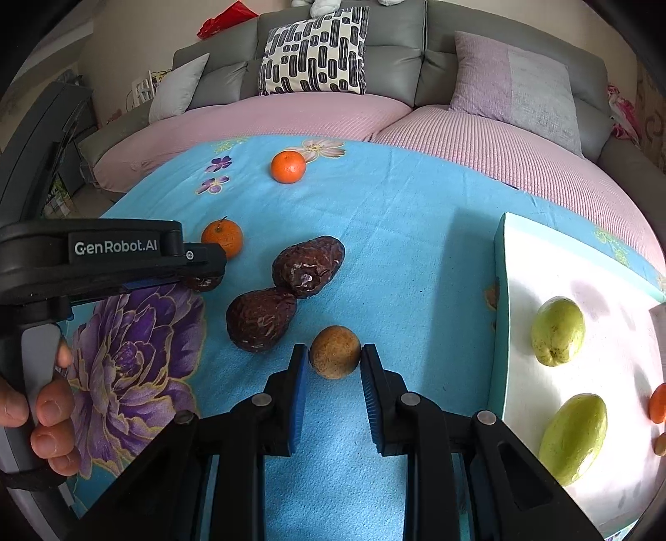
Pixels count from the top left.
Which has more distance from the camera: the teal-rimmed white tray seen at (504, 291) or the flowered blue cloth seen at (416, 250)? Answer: the flowered blue cloth
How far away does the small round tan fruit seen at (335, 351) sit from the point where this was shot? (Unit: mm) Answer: 113mm
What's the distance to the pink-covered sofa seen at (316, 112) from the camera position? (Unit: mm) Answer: 447mm
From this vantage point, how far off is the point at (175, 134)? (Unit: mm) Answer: 557mm
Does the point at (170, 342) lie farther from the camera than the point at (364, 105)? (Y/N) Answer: N
